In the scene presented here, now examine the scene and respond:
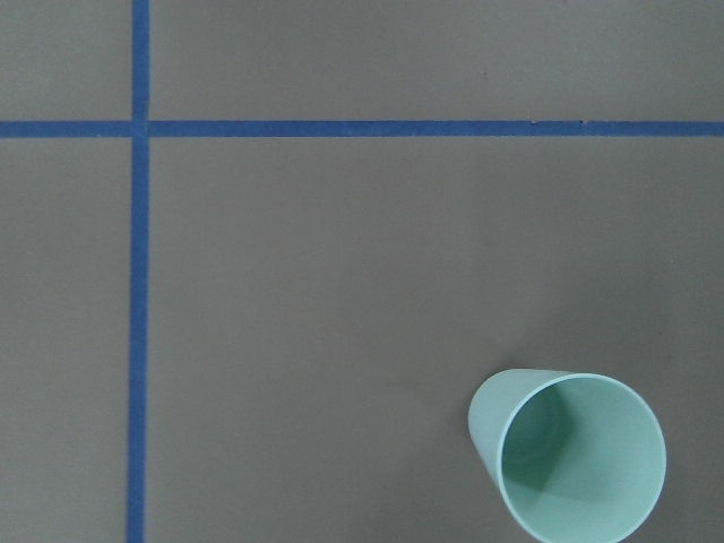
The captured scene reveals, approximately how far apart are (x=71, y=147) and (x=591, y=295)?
30.9 centimetres

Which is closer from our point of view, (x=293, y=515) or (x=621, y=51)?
(x=293, y=515)

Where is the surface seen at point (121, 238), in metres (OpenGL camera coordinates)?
(-0.134, 0.020, -0.292)

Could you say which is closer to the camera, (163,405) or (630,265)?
(163,405)

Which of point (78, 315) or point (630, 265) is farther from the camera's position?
point (630, 265)

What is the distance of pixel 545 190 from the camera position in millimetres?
311

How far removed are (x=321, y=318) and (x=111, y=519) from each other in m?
0.159

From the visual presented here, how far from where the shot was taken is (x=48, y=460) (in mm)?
286

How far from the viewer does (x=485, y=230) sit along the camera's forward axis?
30.8cm

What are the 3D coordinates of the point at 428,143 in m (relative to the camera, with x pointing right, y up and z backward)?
(0.039, 0.076, -0.307)

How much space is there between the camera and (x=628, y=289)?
0.312 metres

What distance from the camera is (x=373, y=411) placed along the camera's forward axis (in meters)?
0.300

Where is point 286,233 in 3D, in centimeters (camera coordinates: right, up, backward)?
(-4.3, 2.3, -29.9)

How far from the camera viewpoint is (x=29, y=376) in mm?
286

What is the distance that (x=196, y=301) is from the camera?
0.294 meters

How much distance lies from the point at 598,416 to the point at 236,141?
24.8cm

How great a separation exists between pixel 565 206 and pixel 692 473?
0.176 m

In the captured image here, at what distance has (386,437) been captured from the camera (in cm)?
30.0

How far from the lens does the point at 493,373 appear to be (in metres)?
0.305

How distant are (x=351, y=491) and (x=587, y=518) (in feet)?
0.405

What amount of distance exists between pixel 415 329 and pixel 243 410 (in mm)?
107
